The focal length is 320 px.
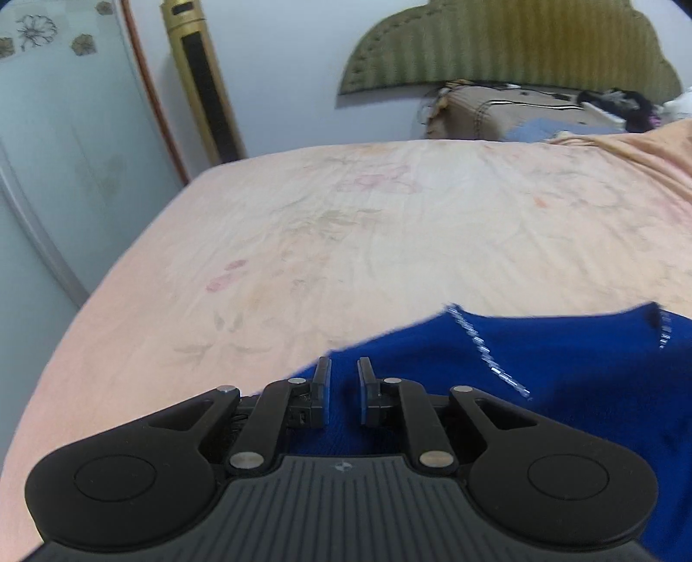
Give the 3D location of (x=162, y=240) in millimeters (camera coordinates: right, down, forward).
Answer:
(-257, -68, 402)

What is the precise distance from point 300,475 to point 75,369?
347mm

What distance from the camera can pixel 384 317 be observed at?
24.6 centimetres

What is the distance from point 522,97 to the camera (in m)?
0.854

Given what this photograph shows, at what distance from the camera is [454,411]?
0.085 meters

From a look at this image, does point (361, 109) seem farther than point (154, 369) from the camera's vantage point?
Yes

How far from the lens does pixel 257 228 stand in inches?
14.58

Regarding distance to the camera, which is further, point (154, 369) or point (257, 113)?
point (257, 113)

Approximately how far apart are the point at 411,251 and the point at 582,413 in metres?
0.204

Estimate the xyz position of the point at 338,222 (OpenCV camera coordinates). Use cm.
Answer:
(-0.6, -7.3, 35.1)

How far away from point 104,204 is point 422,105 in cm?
118.6

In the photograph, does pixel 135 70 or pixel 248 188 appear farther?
pixel 135 70

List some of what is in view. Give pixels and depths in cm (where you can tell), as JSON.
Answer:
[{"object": "frosted glass door", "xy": [52, 151]}, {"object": "bunched peach blanket", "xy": [627, 143]}, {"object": "gold tower fan", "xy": [203, 81], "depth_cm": 79.6}, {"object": "beige pillow", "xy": [519, 112], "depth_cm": 69.8}, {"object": "pink floral bed sheet", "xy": [346, 216], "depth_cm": 35.7}, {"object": "green padded headboard", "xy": [519, 43], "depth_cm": 87.1}]

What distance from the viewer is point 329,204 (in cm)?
38.4

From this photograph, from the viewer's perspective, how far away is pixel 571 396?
164mm

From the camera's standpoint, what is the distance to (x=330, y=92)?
1.074 m

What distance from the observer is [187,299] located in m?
0.300

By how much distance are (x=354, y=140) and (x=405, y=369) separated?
121.1 centimetres
